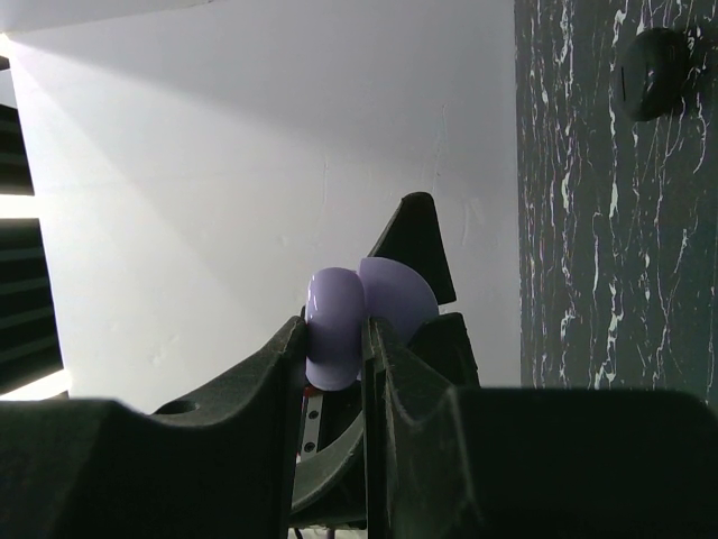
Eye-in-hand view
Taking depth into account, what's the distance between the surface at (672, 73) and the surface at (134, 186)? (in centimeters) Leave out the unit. 86.1
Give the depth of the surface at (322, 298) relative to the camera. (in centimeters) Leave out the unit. 14.5
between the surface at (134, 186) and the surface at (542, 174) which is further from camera surface at (134, 186)
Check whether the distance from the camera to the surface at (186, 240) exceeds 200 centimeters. No.
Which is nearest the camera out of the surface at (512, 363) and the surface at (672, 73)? surface at (672, 73)
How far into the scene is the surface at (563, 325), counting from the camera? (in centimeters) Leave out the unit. 48.4
